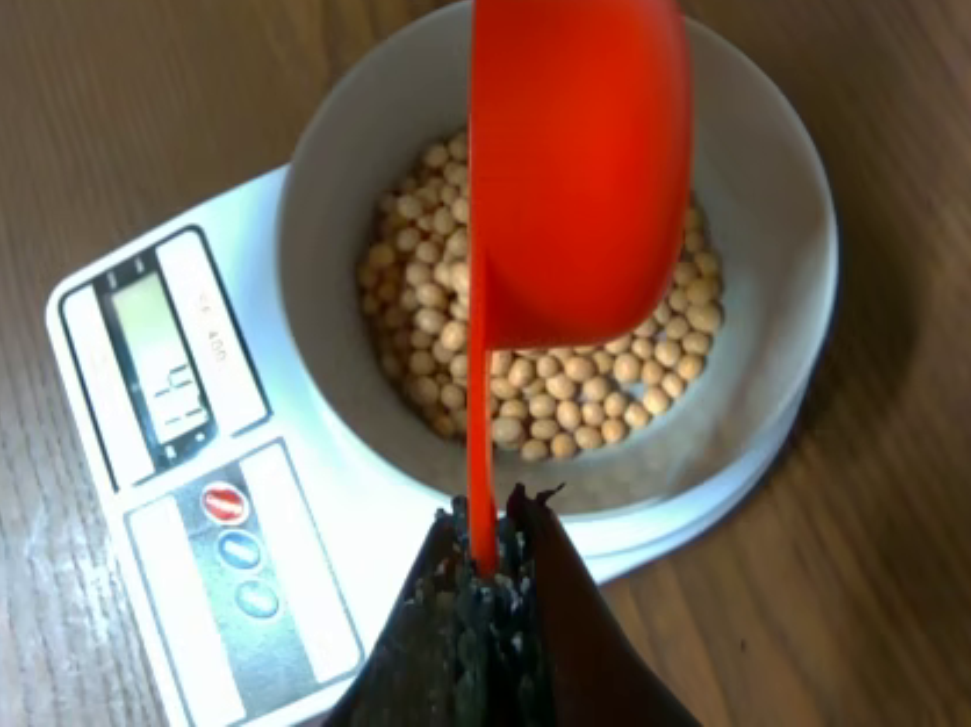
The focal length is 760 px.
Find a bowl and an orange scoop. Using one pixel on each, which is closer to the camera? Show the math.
Bowl: pixel (396, 103), depth: about 18.7 cm
Orange scoop: pixel (581, 96), depth: about 9.6 cm
Comparison: 9.6 < 18.7
Closer to the camera: orange scoop
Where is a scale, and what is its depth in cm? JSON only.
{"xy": [265, 519], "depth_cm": 21.5}
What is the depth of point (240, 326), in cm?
22.7
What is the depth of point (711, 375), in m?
0.185
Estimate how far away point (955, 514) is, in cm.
21.7
